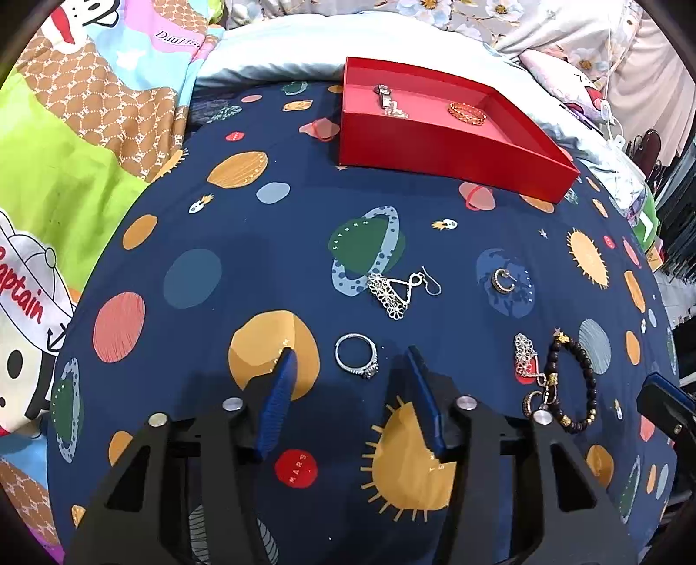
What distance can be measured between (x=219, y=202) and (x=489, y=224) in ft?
0.67

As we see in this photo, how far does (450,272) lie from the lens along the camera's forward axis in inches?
6.23

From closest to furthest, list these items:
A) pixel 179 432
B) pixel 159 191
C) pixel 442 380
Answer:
pixel 179 432
pixel 442 380
pixel 159 191

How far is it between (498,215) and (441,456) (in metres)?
0.19

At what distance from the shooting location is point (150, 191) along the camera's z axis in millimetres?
180

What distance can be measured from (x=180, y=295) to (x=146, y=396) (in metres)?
0.06

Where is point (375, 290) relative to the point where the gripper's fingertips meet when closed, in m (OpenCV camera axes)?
(0.015, -0.030, 0.015)

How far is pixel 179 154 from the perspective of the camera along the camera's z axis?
0.21 m

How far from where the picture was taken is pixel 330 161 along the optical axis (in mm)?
205

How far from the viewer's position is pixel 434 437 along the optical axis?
6.7 cm

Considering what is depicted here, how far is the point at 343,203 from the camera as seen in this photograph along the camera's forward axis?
0.18 m

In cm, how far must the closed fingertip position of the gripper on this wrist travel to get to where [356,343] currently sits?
0.6

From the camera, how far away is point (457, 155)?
0.19 m

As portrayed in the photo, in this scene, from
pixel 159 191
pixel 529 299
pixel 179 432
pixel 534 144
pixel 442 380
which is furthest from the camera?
pixel 534 144

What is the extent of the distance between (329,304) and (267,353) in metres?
0.04

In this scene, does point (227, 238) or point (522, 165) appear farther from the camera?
point (522, 165)

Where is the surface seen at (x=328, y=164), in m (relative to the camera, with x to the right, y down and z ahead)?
(-0.016, -0.097, 0.203)

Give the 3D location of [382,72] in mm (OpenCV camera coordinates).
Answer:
(50, -307, 301)

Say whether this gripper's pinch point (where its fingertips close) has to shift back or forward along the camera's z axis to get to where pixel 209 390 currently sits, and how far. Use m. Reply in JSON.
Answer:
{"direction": "back", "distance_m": 0.020}

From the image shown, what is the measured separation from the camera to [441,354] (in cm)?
13.2

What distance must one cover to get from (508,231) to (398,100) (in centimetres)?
24.5

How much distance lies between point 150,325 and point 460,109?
438 mm

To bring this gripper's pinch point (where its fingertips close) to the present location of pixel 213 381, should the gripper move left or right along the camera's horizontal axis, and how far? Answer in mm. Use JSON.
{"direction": "left", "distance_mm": 66}

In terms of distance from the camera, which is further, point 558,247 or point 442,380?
point 558,247

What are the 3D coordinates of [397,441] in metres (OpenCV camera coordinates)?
(0.023, 0.074, 0.107)

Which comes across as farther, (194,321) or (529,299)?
(529,299)

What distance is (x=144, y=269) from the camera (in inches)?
5.52
